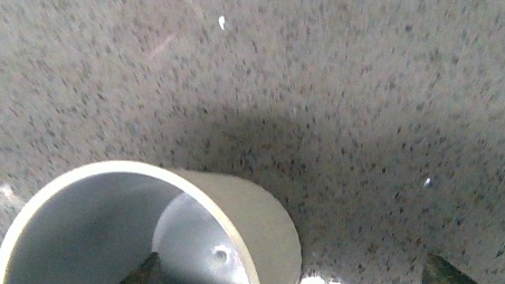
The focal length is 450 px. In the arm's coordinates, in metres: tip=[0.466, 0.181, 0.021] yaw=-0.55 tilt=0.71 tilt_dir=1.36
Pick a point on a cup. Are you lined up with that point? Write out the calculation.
Cup: at (206, 271)
Where the gripper would land if lowered vertically: (328, 246)
Error right in the image ≈ -0.058 m
Error up in the image ≈ -0.013 m
Image right, in the arm's axes = (cos(yaw), sin(yaw)) = (cos(-0.55), sin(-0.55)) = (0.853, -0.523)
Image up, in the arm's axes = (-sin(yaw), cos(yaw)) = (0.523, 0.853)
Move = error right · image right + error up · image up = -0.058 · (0.853, -0.523) + (-0.013) · (0.523, 0.853) = (-0.056, 0.019) m
Target = tip + move = (0.466, 0.181) + (-0.056, 0.019) = (0.410, 0.200) m
Distance to move = √((-0.056)² + 0.019²) = 0.059 m
Lined up (within 0.02 m)? 0.059 ≥ 0.02, so no
